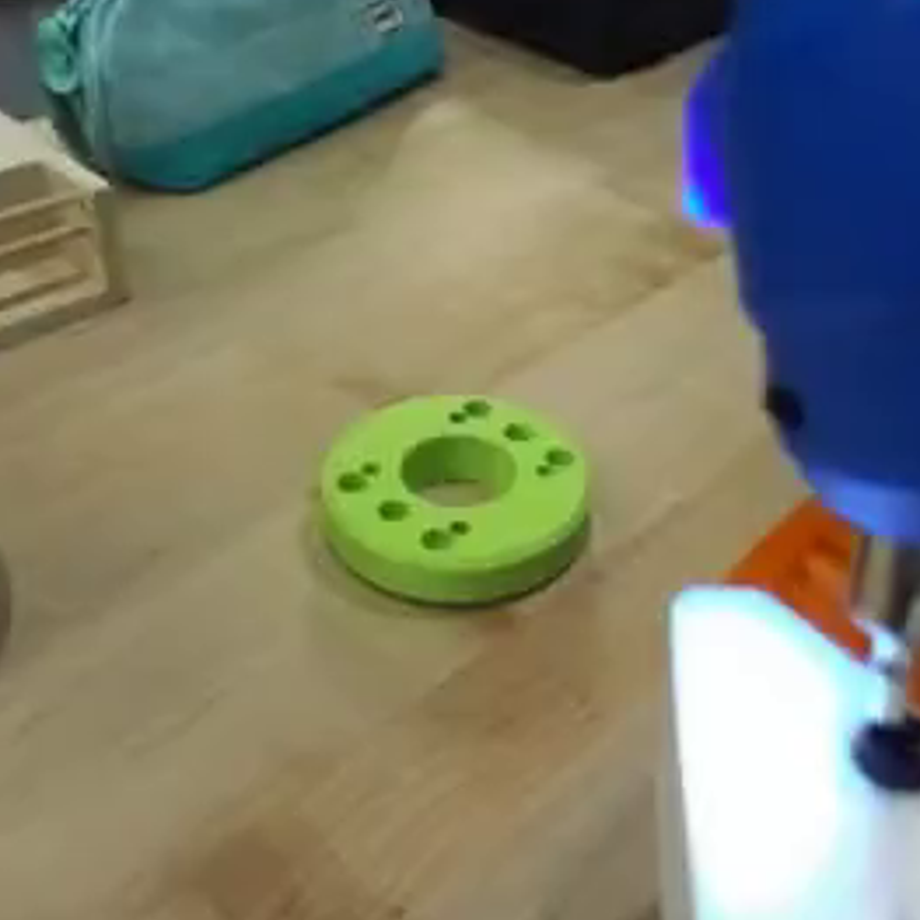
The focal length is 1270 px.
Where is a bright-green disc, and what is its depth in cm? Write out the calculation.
Location: (453, 487)
Edges: (323, 500), (589, 500)
Size in pixels = 589 - 323 = 266 px
Actual size ≈ 8.4 cm
Distance from the camera = focal length · actual size / size in pixels = 1270 · 8.4 / 266 = 40.1 cm
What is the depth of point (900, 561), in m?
0.111
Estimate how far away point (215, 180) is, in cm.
59.3
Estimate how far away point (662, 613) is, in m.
0.401
